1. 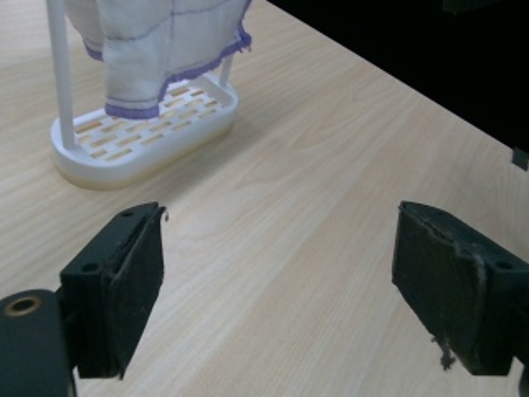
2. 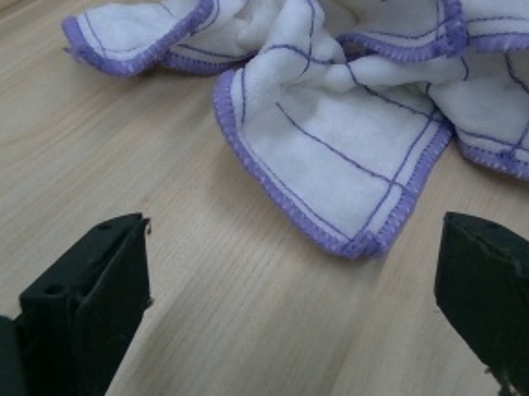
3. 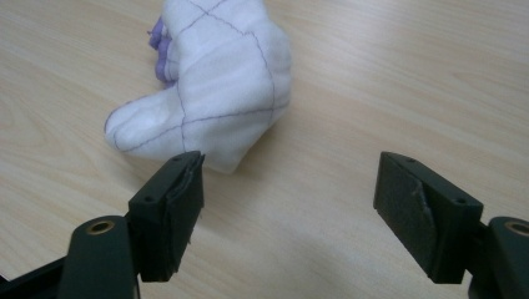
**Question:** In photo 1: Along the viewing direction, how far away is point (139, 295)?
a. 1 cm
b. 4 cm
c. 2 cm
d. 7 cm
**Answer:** d. 7 cm

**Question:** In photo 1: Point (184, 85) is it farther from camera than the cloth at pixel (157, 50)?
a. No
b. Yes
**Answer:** b. Yes

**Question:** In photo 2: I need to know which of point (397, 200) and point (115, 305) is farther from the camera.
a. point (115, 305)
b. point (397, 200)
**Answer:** b. point (397, 200)

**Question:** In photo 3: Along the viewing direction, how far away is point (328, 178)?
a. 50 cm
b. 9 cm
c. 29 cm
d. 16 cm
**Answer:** d. 16 cm

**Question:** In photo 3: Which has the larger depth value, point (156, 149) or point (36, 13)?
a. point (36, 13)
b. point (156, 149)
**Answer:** a. point (36, 13)

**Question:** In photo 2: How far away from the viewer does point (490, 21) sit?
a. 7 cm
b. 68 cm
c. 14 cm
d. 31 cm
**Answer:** c. 14 cm

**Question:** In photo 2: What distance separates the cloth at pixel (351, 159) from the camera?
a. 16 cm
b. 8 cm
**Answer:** a. 16 cm

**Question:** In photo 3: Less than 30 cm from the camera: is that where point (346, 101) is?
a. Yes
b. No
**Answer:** a. Yes

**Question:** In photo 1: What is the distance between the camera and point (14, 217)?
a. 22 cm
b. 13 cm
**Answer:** a. 22 cm

